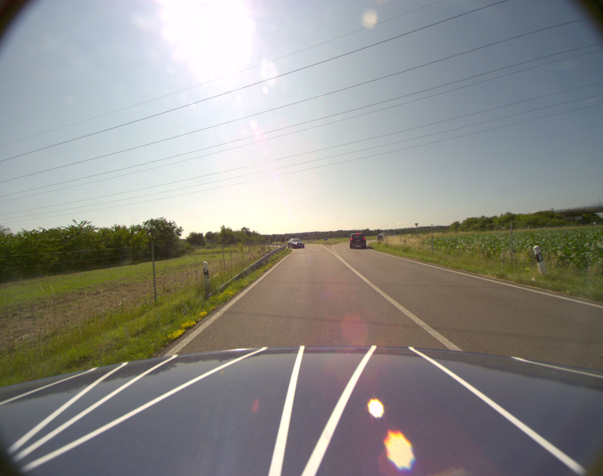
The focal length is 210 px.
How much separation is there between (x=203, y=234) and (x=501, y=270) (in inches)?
3246

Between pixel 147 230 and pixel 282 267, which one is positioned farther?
pixel 147 230

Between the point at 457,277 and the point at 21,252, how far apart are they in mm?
35923

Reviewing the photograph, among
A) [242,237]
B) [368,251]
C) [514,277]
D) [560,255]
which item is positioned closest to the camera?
[514,277]

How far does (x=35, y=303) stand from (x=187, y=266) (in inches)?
470

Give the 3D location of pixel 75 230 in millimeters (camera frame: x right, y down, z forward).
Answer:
(-27372, -1187, 25480)

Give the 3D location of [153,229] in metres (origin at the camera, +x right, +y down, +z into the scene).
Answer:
(-26.15, -1.82, 37.13)

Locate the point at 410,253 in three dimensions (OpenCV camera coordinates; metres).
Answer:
(7.71, 0.96, 15.10)

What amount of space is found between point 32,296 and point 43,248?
1830 cm

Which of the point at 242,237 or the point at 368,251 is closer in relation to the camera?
the point at 368,251

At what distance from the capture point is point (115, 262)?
30.0 metres

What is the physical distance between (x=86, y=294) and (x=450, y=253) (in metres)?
24.1

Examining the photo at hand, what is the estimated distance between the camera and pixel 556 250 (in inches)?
410

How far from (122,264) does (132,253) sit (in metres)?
2.39

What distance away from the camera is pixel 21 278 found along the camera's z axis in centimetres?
1989

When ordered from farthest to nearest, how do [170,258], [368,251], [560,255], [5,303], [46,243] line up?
1. [170,258]
2. [46,243]
3. [368,251]
4. [5,303]
5. [560,255]

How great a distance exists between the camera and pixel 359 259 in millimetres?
14584

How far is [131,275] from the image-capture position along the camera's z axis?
62.4 feet

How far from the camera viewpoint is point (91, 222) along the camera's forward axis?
89.9ft

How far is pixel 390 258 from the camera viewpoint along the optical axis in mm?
14228

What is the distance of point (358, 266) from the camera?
11.2 meters

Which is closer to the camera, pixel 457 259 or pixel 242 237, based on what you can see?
pixel 457 259

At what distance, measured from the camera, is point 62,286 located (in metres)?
15.8
